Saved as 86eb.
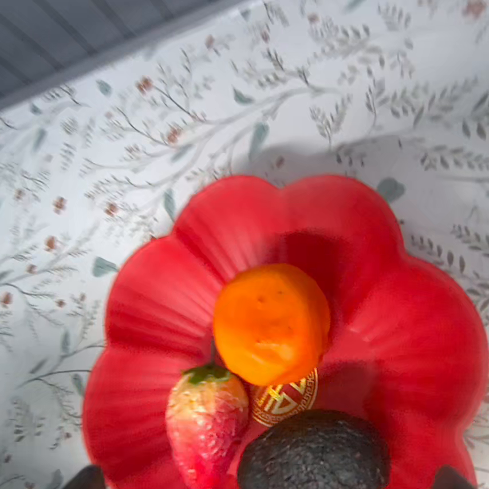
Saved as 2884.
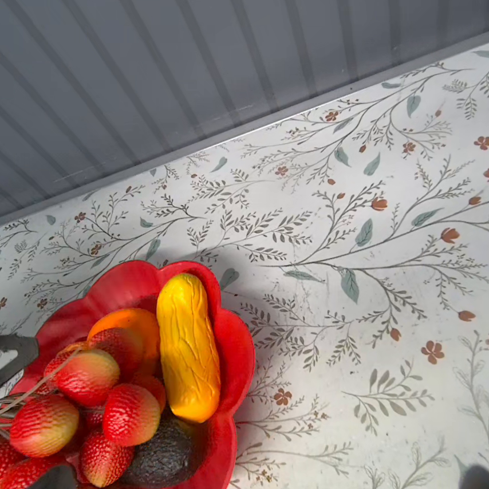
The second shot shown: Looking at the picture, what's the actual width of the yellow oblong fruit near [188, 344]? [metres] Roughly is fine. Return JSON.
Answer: {"result_m": 0.05}
